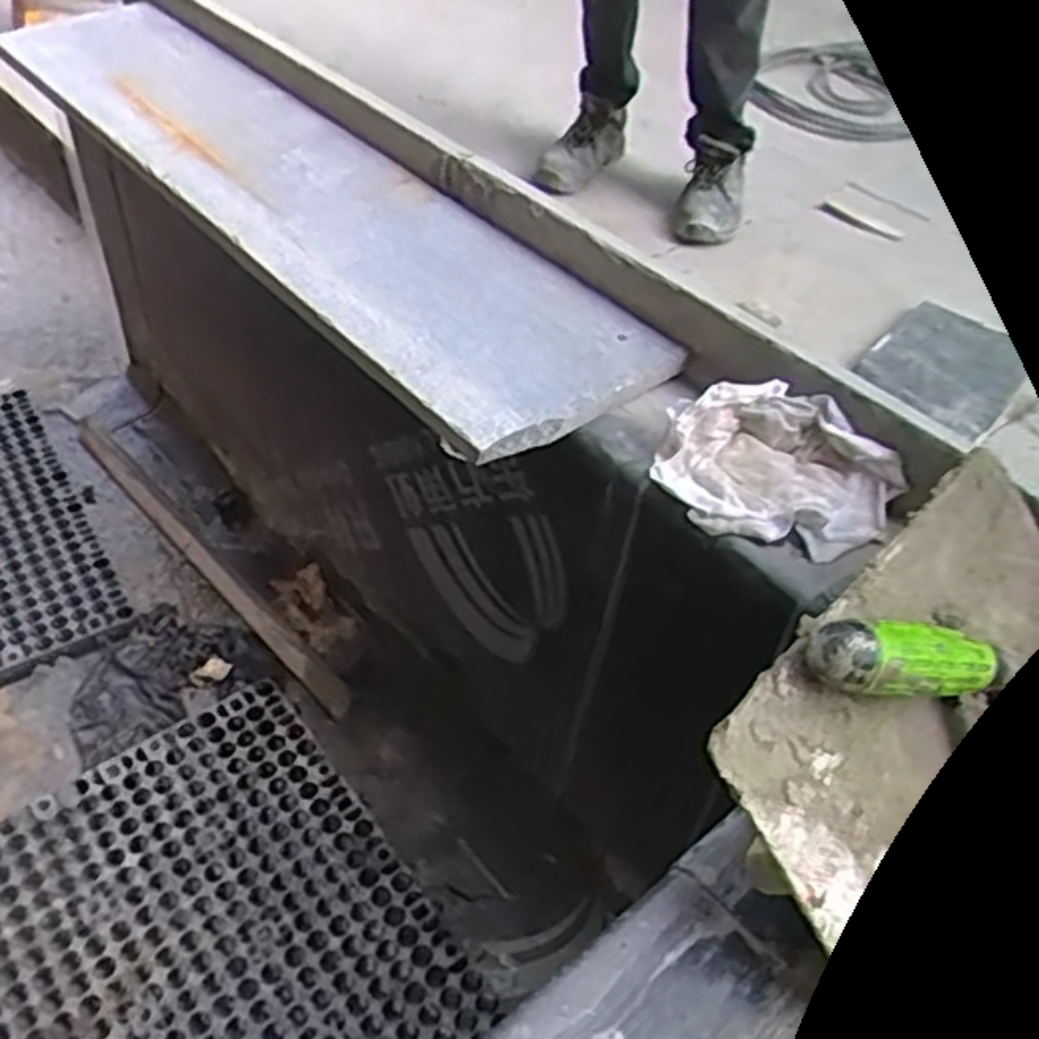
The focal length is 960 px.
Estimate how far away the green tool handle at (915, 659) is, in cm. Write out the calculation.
Edge pixels: (803, 656), (1000, 660)
Real size ~ 8.6 cm
Size in the image = sqrt((1000 - 803)**2 + (660 - 656)**2) = 197 px
Distance = focal length * real size / size in the image = 960 * 8.6 / 197 = 41.9 cm
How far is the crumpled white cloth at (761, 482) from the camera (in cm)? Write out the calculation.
Edge pixels: (668, 414), (907, 487)
Real size ~ 16.8 cm
Size in the image = sqrt((907 - 668)**2 + (487 - 414)**2) = 250 px
Distance = focal length * real size / size in the image = 960 * 16.8 / 250 = 64.5 cm
